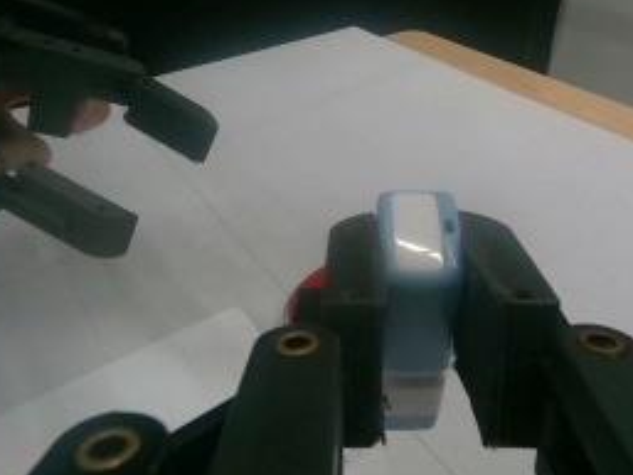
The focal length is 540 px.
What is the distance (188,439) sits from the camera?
0.218 ft

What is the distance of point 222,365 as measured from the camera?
259 millimetres

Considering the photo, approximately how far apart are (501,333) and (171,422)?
0.20 m

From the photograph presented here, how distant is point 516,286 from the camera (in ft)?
0.24

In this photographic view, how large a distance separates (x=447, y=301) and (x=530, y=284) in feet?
0.06

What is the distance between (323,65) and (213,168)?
8.27 inches

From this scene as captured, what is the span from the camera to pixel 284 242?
0.33m

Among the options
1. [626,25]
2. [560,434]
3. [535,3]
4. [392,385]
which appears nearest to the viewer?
[560,434]

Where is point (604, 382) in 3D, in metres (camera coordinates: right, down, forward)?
(0.033, 0.017, 0.059)

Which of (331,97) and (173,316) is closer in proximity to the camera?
(173,316)

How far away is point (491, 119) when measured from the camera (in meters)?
0.44

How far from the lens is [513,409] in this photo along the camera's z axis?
7.5 cm

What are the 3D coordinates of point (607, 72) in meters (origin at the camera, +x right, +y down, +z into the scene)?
(0.929, -0.528, 1.615)

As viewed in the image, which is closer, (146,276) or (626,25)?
(146,276)

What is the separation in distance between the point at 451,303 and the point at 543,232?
25.7 centimetres

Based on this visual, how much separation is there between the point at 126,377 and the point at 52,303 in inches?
3.01

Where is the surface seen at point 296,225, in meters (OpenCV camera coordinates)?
(-0.012, -0.008, 0.343)

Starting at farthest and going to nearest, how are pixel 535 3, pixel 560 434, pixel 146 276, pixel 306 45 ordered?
1. pixel 535 3
2. pixel 306 45
3. pixel 146 276
4. pixel 560 434

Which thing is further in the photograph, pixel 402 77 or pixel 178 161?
pixel 402 77

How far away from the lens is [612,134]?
15.97 inches

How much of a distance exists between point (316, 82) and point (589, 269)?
0.32m

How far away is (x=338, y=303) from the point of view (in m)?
0.07

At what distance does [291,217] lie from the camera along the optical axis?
349mm
